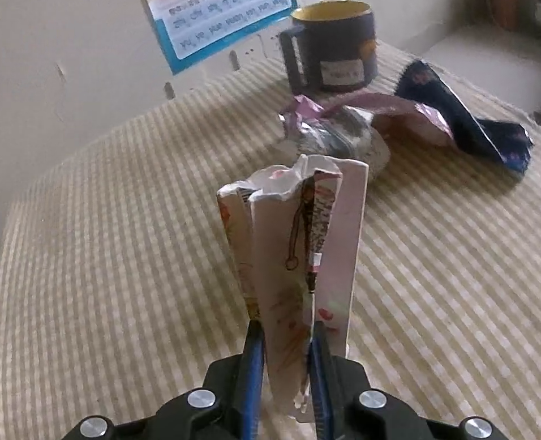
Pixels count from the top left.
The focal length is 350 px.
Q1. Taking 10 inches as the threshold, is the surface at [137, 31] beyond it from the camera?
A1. yes

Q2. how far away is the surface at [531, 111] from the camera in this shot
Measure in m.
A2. The depth is 0.973 metres.

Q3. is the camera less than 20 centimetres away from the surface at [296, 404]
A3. yes

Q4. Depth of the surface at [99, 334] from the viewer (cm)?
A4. 20.8 centimetres.

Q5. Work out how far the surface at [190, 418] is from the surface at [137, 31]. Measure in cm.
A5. About 66.8 centimetres.

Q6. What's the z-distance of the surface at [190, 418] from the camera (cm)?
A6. Around 6.6 centimetres.

